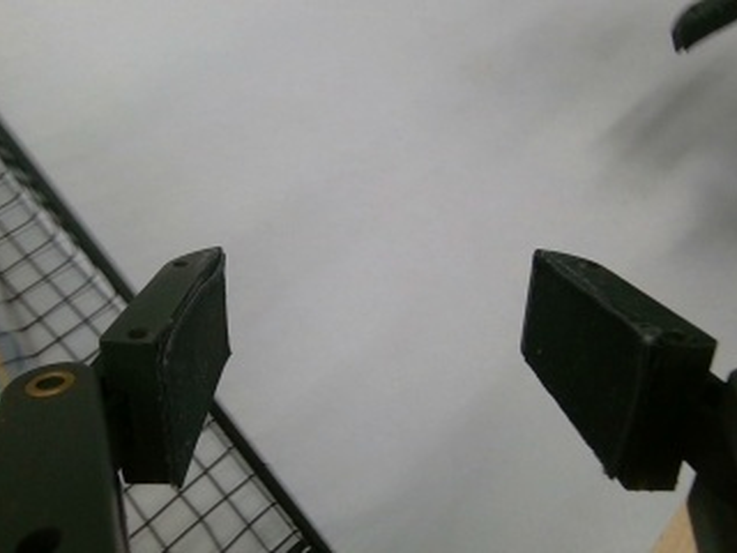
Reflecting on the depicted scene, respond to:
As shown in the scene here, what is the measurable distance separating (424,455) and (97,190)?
187 mm

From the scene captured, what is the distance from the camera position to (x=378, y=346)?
22.3 centimetres

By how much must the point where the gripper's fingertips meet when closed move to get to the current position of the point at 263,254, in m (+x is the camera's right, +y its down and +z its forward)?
(-0.049, -0.012, 0.114)

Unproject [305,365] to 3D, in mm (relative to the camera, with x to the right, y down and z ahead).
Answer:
(-27, 38, 213)

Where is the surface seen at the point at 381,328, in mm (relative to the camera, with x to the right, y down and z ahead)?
(5, 23, 226)

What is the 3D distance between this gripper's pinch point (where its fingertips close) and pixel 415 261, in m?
0.13

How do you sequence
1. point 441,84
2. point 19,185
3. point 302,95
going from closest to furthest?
point 19,185
point 302,95
point 441,84

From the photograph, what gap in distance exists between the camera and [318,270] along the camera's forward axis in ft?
0.75

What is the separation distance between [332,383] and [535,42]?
0.779ft

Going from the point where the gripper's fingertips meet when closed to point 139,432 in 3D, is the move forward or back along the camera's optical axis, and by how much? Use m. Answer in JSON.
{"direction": "back", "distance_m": 0.041}

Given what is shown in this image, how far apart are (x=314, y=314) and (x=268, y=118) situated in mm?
106

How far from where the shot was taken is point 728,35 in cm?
33.7

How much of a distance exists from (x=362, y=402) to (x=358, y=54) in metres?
0.19

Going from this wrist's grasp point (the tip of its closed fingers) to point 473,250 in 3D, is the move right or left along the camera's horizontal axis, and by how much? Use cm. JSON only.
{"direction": "right", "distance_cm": 5.0}

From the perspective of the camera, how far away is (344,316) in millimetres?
224

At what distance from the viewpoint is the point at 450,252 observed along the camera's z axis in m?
0.25

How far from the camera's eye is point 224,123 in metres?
0.25

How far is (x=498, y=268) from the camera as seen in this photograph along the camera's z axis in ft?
0.81

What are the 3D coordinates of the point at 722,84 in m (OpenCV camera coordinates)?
(0.215, -0.118, 0.323)

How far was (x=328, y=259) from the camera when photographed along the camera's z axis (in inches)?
9.13

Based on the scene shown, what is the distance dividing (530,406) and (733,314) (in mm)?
124

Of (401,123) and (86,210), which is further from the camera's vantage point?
(401,123)

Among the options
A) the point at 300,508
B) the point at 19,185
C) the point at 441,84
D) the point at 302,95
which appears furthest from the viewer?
the point at 441,84

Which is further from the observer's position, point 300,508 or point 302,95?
point 302,95

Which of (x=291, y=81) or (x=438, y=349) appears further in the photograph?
(x=291, y=81)

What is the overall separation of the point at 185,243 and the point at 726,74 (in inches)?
13.34

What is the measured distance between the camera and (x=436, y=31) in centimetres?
29.5
